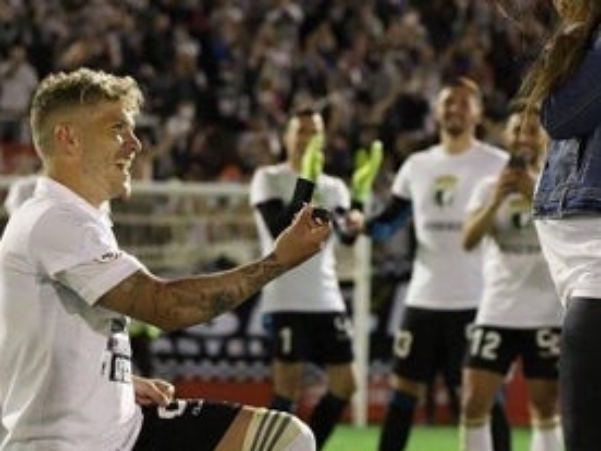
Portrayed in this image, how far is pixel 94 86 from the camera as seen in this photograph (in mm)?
6075

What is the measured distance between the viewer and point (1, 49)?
25294mm

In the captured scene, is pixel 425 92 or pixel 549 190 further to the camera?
pixel 425 92

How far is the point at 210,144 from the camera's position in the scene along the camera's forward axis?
81.0ft

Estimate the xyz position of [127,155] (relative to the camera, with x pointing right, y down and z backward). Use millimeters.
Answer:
(-541, -217, -6151)

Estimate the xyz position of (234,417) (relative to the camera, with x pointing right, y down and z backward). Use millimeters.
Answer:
(-212, 612, -6266)

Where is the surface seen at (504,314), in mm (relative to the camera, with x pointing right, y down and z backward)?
(1189, 521, -11478)

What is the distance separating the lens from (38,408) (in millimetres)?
5922

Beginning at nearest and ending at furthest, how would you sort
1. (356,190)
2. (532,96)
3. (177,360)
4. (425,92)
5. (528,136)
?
(532,96) → (528,136) → (356,190) → (177,360) → (425,92)

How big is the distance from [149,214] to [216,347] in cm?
169

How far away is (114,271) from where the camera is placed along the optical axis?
18.9 ft

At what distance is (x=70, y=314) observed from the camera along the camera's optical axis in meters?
5.94

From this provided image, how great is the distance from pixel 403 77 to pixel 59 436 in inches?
813

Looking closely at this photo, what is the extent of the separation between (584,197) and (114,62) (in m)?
20.0

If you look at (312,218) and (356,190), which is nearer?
(312,218)

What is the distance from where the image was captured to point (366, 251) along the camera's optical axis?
67.6 feet

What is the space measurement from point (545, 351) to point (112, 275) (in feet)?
19.9

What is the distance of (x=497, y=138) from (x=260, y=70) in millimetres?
4249

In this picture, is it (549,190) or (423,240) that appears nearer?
(549,190)

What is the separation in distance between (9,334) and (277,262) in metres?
0.94

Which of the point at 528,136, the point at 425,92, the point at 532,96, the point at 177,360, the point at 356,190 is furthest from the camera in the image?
the point at 425,92

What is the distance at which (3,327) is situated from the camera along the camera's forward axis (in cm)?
603

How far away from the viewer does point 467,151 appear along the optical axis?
12.2 m
